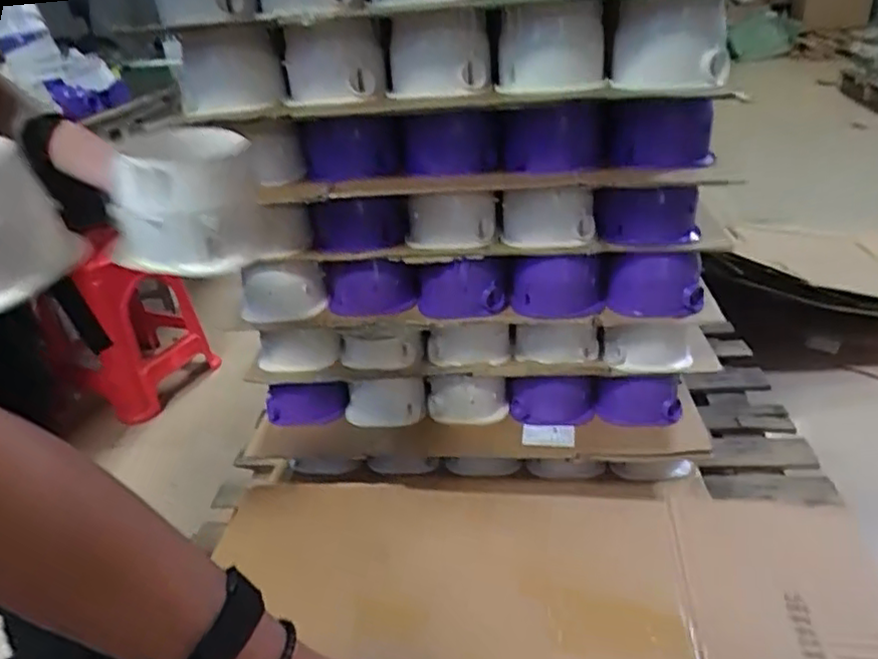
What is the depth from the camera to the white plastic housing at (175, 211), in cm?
57.5
